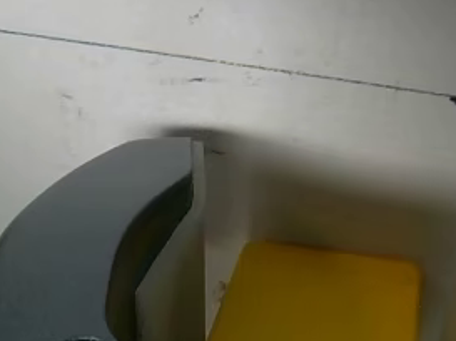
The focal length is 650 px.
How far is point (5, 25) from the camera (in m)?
0.137
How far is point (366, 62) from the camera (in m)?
0.117
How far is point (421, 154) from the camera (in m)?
0.124
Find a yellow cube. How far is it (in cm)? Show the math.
Location: (314, 320)
Opposite edges: (214, 322), (420, 322)
Size in the image = 420 - 214 = 206 px
Real size ~ 3.9 cm
Distance = focal length * real size / size in the image = 650 * 3.9 / 206 = 12.3 cm
